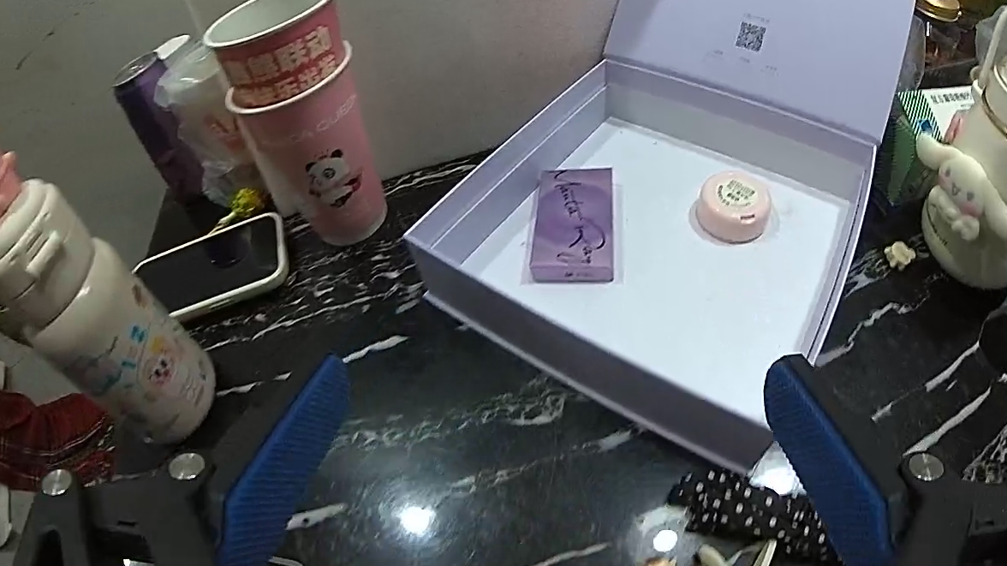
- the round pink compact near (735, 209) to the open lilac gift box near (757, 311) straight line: 68 millimeters
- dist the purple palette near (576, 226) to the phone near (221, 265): 267 millimeters
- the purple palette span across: 52 millimeters
